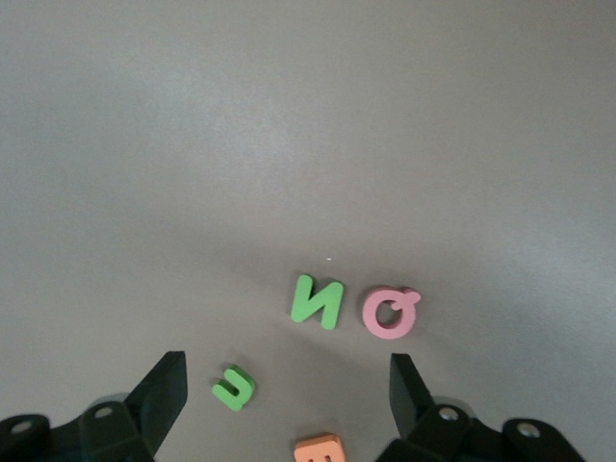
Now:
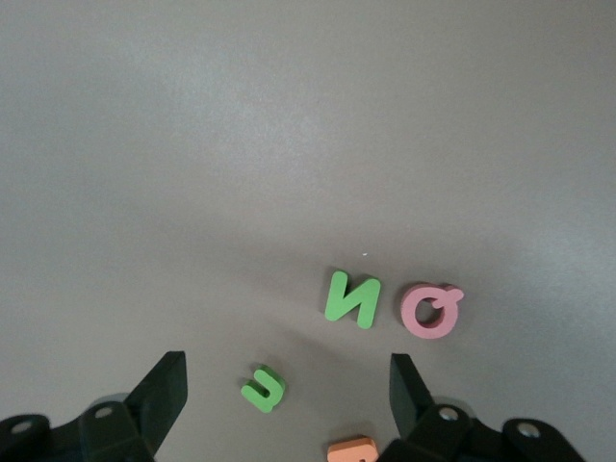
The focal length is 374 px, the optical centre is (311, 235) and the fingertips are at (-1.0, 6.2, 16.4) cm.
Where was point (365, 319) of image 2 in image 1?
[328, 320]
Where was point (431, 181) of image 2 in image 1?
[390, 190]
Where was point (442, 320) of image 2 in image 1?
[400, 322]
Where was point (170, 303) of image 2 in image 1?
[152, 305]
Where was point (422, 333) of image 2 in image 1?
[382, 334]
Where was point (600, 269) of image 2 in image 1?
[546, 273]
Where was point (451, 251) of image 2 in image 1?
[409, 256]
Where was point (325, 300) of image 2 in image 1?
[291, 302]
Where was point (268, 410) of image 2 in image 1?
[237, 408]
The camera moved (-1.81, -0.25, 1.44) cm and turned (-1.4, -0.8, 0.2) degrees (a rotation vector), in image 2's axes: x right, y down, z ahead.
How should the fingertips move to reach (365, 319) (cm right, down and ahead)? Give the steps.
In image 1: (328, 320)
Lens distortion: small
With the camera's turn undone = (328, 320) rotated by (1.4, 0.8, -0.2) degrees = (333, 310)
Shift in x = 333 - 365 = -32 px
Pixels from centre = 333 - 311 = 22 px
Depth = (focal length * move right - pixels from centre * move ahead) / shift = (374 * (-1.81) - 22 * 1.44) / (-32) = (-676.94 - 31.68) / (-32) = -708.62 / (-32) = 22.1 cm
Right of the camera = (x - centre x) * depth / focal length = (365 - 311) * 22.1 / 374 = 3.2 cm
Down from the camera = (y - centre y) * depth / focal length = (319 - 235) * 22.1 / 374 = 5.0 cm
Offset = (right, down, depth) - fingertips = (3.2, 5.0, 22.1) - (-1.0, 6.2, 16.4) = (4.2, -1.2, 5.7) cm
Is that point where the fingertips would close? no
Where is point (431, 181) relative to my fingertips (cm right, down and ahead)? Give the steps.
In image 1: (390, 190)
Lens distortion: small
With the camera's turn undone = (390, 190) rotated by (1.4, 0.8, -0.2) degrees = (396, 180)
Shift in x = 396 - 431 = -35 px
Pixels from centre = 396 - 311 = 85 px
Depth = (focal length * move right - pixels from centre * move ahead) / shift = (374 * (-1.81) - 85 * 1.44) / (-35) = (-676.94 - 122.4) / (-35) = -799.34 / (-35) = 22.8 cm
Right of the camera = (x - centre x) * depth / focal length = (431 - 311) * 22.8 / 374 = 7.3 cm
Down from the camera = (y - centre y) * depth / focal length = (181 - 235) * 22.8 / 374 = -3.3 cm
Offset = (right, down, depth) - fingertips = (7.3, -3.3, 22.8) - (-1.0, 6.2, 16.4) = (8.3, -9.5, 6.4) cm
Is that point where the fingertips would close? no
